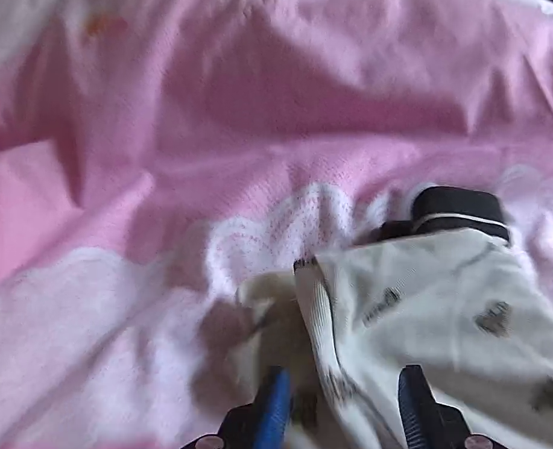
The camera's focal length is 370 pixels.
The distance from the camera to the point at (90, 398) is 154 millimeters.
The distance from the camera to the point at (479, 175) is 223 millimeters.
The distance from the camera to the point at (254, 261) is 210 millimeters.
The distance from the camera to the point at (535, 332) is 149 millimeters.
